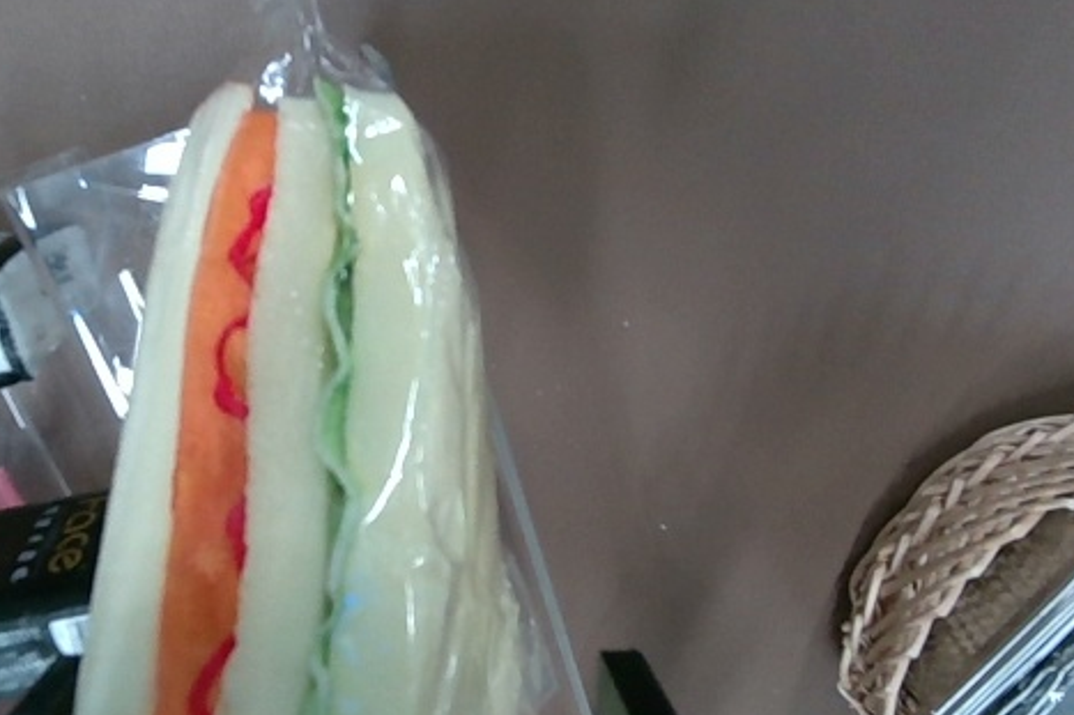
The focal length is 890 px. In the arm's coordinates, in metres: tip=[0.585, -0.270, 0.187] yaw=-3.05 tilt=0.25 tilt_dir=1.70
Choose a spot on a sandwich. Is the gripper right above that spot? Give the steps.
Sandwich: at (300, 713)
Spot straight below the gripper: (359, 664)
Gap right in the image ~ -0.005 m
Gap up in the image ~ 0.018 m, ignoring height (the point only appears below the landing spot because of the viewpoint)
Image right, in the arm's axes = (cos(yaw), sin(yaw)) = (cos(-3.05), sin(-3.05)) = (-0.996, -0.091)
Image up, in the arm's axes = (-sin(yaw), cos(yaw)) = (0.091, -0.996)
Move = gap right * image right + gap up * image up = -0.005 * (-0.996, -0.091) + 0.018 * (0.091, -0.996) = (0.007, -0.017) m
Target = tip + move = (0.585, -0.270) + (0.007, -0.017) = (0.592, -0.287) m
Distance to move = sqrt(0.007**2 + (-0.017)**2) = 0.018 m
Lined up (within 0.02 m)? 0.018 < 0.02, so yes
